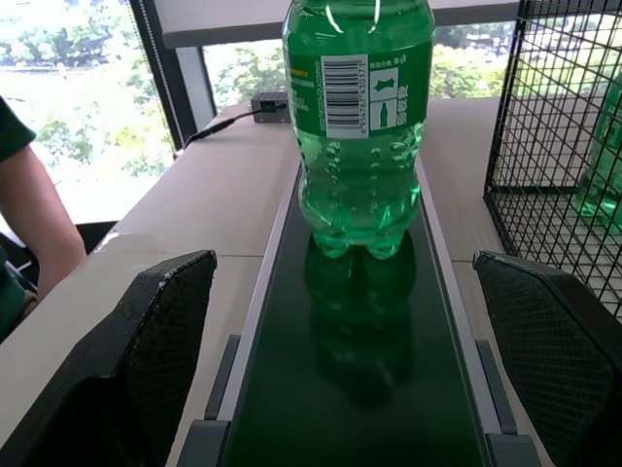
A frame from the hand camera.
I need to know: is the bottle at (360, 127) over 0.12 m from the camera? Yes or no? yes
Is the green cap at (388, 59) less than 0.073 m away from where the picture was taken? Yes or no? not in frame
